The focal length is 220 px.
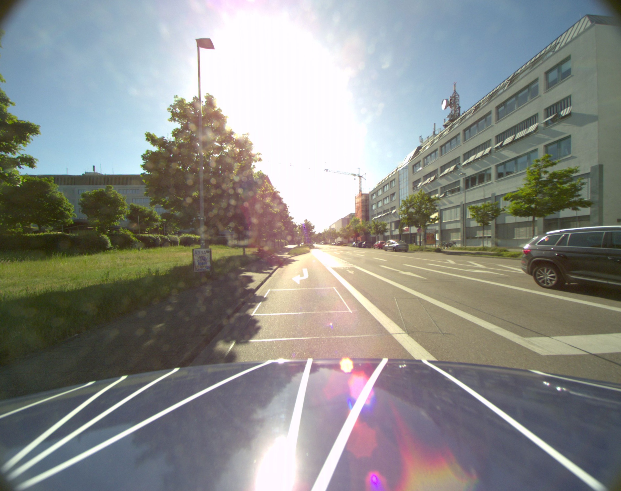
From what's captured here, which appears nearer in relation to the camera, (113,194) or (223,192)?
(223,192)

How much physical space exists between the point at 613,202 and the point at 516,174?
27.5 feet

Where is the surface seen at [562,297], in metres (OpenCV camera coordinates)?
(6.68, 1.38, 5.86)

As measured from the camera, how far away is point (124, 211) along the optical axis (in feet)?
89.1

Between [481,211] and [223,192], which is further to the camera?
[481,211]

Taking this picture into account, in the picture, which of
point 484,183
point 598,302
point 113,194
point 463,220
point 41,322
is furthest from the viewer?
point 463,220

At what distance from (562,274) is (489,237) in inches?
1122

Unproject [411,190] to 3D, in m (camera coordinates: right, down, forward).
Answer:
(21.93, -11.95, 48.22)

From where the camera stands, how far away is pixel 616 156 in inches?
706

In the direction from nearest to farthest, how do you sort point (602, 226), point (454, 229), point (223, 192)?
1. point (223, 192)
2. point (602, 226)
3. point (454, 229)

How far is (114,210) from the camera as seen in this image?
26.4 meters

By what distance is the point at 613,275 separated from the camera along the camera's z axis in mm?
4819

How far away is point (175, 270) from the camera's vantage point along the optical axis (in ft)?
40.8

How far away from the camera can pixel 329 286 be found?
835 centimetres

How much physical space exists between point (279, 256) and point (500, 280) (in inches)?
742

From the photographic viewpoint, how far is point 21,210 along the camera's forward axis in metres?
26.2

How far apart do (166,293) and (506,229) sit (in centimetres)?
3395

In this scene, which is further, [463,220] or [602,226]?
[463,220]

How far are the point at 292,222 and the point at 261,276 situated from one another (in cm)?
4538

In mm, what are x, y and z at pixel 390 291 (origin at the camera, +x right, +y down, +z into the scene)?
(2596, 1478, 7174)

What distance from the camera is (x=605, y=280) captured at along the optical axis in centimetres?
497

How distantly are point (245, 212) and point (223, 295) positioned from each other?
6297mm

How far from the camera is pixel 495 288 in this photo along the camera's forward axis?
276 inches
